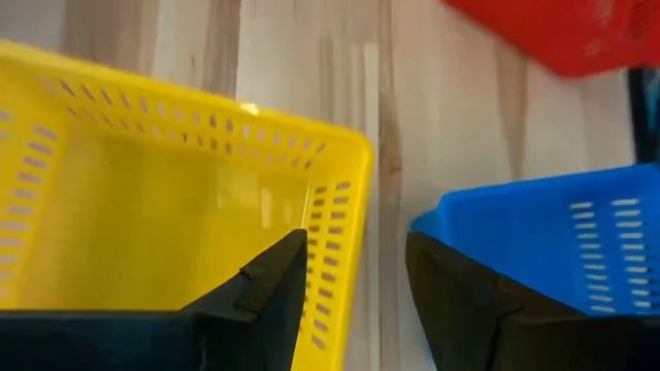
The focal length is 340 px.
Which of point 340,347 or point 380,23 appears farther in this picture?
point 380,23

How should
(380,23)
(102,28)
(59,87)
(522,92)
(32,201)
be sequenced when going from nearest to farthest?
(59,87), (32,201), (102,28), (380,23), (522,92)

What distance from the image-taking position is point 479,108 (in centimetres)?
23.9

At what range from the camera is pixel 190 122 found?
0.482ft

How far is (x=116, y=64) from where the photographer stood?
0.578 ft

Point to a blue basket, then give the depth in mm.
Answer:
(546,232), 238 mm

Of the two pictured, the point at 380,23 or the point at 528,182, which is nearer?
the point at 528,182

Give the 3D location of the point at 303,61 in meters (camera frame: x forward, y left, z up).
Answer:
(0.206, 0.018, 0.079)

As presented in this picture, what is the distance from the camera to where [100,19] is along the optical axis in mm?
177

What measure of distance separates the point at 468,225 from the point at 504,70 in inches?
4.84

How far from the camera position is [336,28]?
0.214 metres

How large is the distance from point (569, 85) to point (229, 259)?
0.289 meters

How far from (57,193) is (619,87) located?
16.12 inches

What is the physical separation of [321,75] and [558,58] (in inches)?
6.97

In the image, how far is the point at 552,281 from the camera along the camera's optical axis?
0.771ft

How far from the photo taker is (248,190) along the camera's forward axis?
188 millimetres

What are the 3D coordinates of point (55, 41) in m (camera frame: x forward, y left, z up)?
(0.170, 0.142, 0.075)

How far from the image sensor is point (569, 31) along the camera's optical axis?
217 mm
